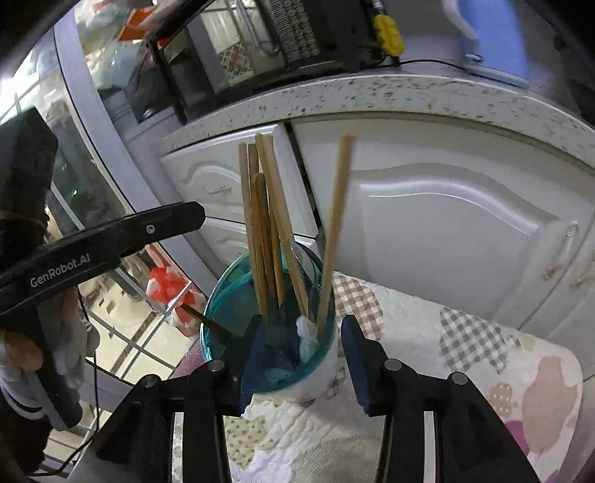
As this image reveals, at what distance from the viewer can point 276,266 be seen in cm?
19.7

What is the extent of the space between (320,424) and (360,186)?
1.011 feet

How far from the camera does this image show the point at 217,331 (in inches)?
7.53

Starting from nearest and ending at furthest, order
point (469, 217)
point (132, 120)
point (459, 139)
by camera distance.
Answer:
point (459, 139) < point (469, 217) < point (132, 120)

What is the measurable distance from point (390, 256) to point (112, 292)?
6.901 ft

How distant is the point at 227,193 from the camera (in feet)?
1.511

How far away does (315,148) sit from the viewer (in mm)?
291

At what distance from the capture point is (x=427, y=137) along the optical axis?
7.59 inches

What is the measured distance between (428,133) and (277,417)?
1.174ft

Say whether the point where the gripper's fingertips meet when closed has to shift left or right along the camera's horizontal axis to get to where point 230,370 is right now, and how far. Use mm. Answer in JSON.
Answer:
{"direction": "left", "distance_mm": 28}

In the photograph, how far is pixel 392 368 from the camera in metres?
0.074

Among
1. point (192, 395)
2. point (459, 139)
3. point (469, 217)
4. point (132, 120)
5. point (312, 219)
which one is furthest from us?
point (132, 120)

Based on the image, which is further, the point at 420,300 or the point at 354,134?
the point at 420,300

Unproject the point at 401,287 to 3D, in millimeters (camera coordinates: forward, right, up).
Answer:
(411, 196, -47)

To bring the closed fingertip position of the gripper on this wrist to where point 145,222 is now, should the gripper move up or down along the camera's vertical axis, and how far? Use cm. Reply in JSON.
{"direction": "up", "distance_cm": 5.9}

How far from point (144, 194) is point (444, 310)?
2.459 ft

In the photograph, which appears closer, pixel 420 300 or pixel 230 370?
pixel 230 370

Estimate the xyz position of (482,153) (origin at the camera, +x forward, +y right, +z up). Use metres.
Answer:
(0.163, 0.193, 0.116)

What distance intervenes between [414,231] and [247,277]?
0.243 metres

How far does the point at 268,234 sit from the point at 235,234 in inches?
15.85

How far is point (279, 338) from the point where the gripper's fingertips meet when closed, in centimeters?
6.9

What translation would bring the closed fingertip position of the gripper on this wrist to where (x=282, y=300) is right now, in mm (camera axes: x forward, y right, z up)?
(81, -17, 2)

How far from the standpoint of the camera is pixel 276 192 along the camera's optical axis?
6.46 inches

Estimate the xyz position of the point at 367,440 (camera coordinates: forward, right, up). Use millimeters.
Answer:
(177, 70, -184)

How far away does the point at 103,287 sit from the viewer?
5.185 feet

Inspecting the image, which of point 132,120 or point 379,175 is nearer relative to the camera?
point 379,175

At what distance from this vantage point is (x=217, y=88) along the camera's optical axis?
0.375 metres
